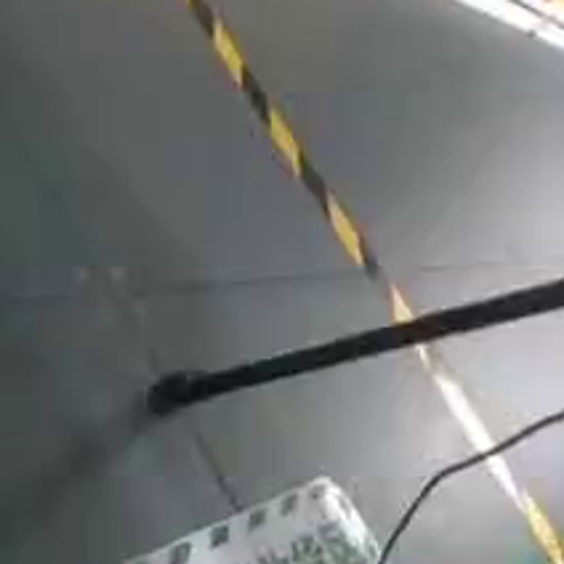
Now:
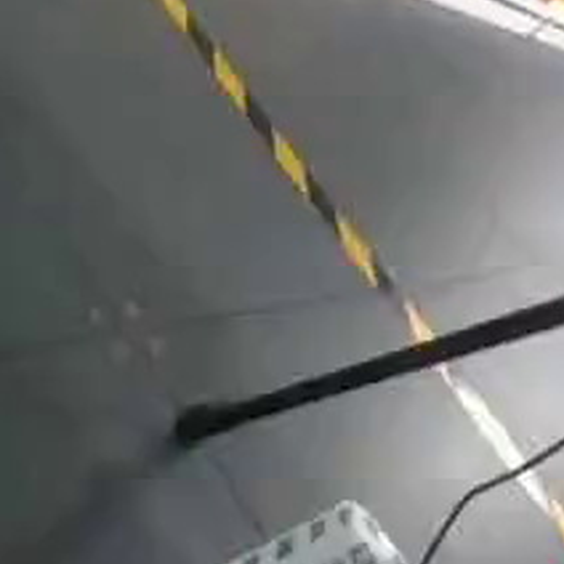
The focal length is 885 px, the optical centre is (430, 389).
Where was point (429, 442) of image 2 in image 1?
[403, 422]
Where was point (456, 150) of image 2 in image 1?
[450, 141]
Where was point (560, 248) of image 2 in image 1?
[546, 247]
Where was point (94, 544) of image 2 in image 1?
[66, 502]
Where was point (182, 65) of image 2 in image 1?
[182, 35]
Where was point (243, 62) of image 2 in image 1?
[243, 36]
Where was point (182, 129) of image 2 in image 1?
[178, 98]
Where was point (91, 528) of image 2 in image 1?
[64, 486]
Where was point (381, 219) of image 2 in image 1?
[372, 205]
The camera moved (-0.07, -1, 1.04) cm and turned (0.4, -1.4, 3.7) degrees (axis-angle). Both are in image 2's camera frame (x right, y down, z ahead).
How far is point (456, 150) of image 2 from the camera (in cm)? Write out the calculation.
In image 1: (450, 141)
Lens distortion: small
With the camera's turn undone = (450, 141) rotated by (-0.4, 1.4, -3.7) degrees = (456, 146)
Shift in y = 146 - 150 = -4 px, too small to triangulate
Depth by eye ~ 199.8 cm
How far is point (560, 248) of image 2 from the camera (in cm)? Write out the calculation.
In image 1: (546, 247)
Lens distortion: small
With the camera's turn undone = (546, 247) rotated by (-0.4, 1.4, -3.7) degrees = (559, 245)
Shift in y = 245 - 248 = -3 px, too small to triangulate
Depth by eye ~ 204.6 cm
